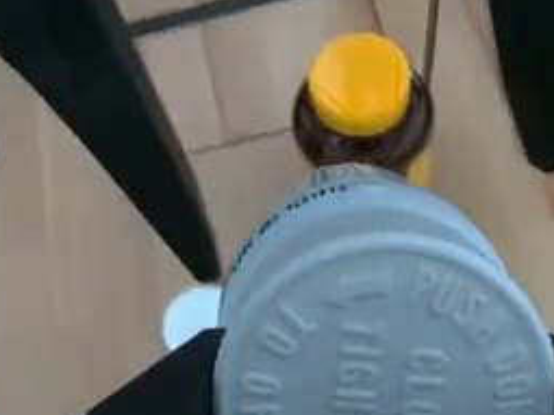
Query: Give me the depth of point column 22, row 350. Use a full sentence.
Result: In this image, the depth of point column 22, row 350 is roughly 49.4 centimeters.
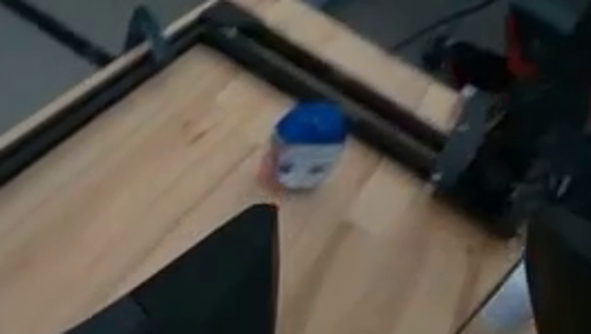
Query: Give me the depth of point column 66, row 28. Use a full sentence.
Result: In this image, the depth of point column 66, row 28 is roughly 217.8 centimeters.
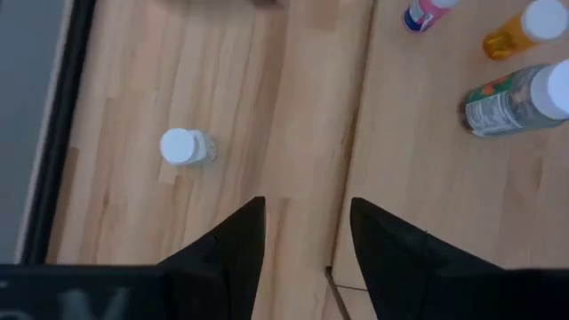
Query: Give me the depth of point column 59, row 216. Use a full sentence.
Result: In this image, the depth of point column 59, row 216 is roughly 39.5 centimeters.
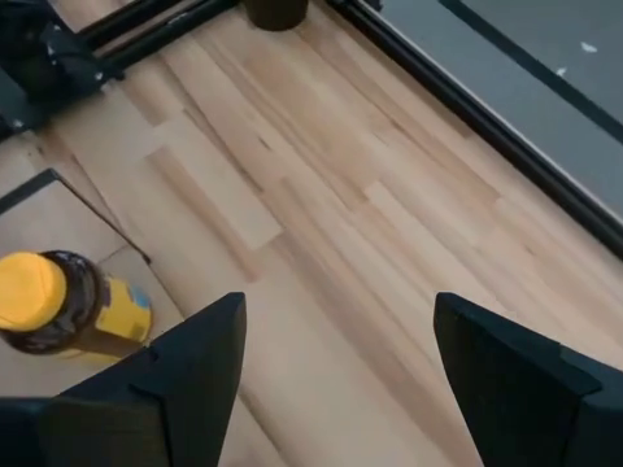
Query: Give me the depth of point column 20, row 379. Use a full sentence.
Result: In this image, the depth of point column 20, row 379 is roughly 36.5 centimeters.
